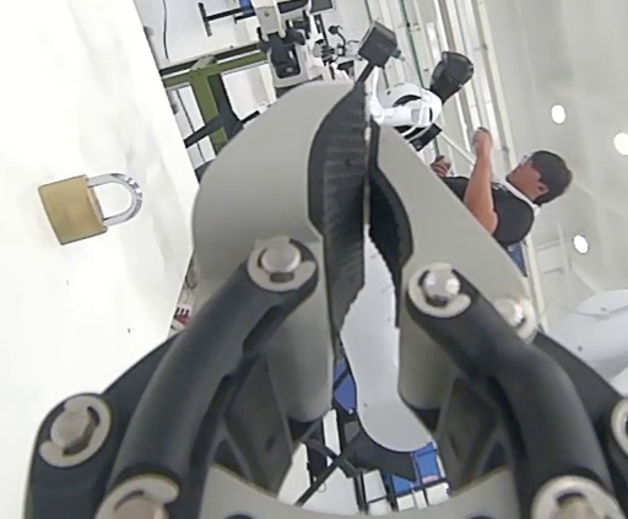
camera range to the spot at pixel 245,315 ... 3.5 in.
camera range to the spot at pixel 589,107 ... 182.3 in.
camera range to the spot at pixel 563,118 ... 200.1 in.
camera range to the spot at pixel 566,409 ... 2.9 in.
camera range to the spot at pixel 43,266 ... 16.2 in.
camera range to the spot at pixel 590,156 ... 191.9 in.
